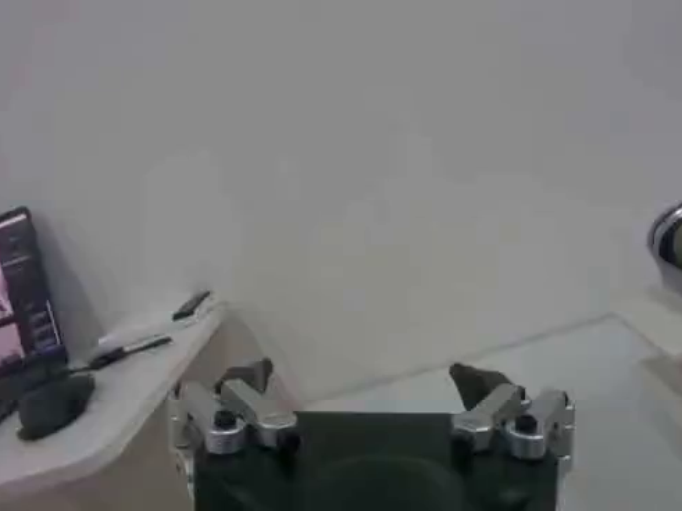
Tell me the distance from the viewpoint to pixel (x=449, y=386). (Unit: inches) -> 25.6 in.
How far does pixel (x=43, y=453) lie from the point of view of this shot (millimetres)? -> 434 mm.
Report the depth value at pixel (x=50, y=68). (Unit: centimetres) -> 67.6 cm.
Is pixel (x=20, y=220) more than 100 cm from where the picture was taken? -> No.
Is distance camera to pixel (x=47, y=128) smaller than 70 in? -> Yes.
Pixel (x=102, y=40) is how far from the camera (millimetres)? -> 656 mm.
